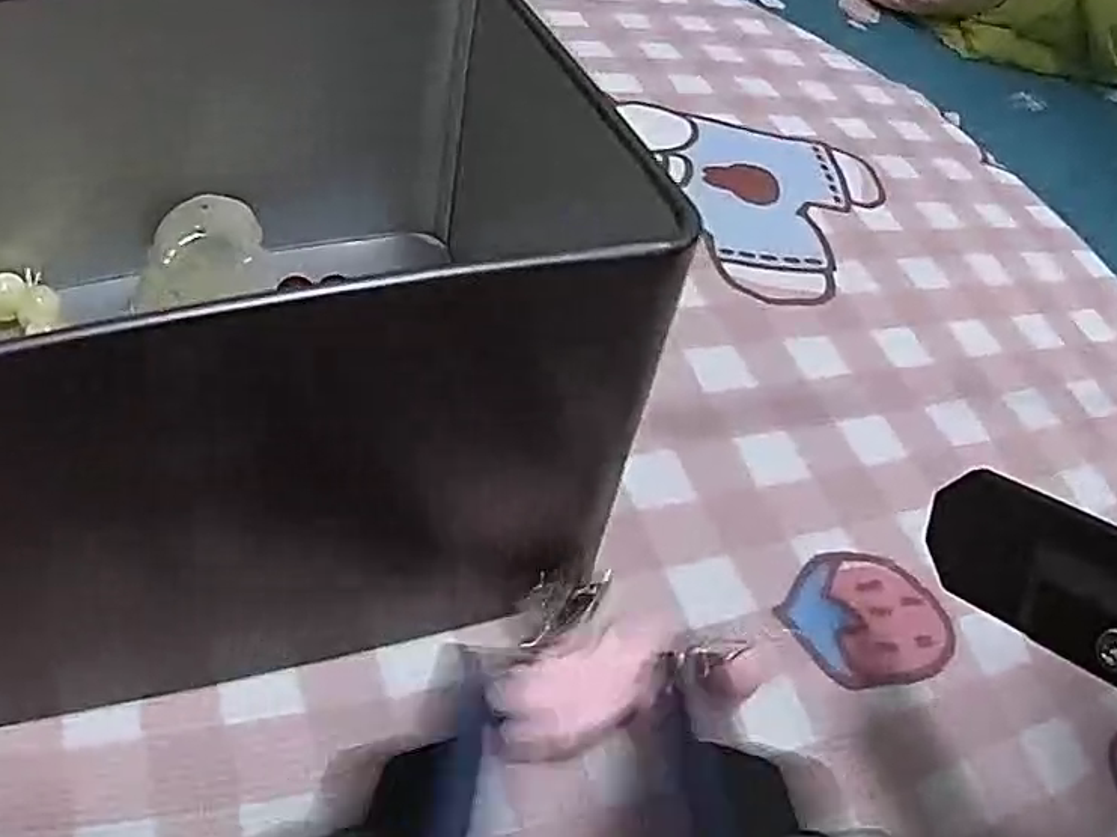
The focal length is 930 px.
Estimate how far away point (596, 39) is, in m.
0.281
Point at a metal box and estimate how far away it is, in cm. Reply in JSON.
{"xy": [113, 508], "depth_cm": 8.9}
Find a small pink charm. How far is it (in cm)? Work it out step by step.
Pixel: (565, 699)
Opposite edges: (555, 646), (601, 738)
Size in pixels = sqrt((601 - 555)**2 + (738 - 646)**2) = 103 px
Physical size ~ 1.5 cm
Depth = focal length * physical size / size in pixels = 930 * 1.5 / 103 = 13.5 cm
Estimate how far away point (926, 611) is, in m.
0.153
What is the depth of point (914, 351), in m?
0.201
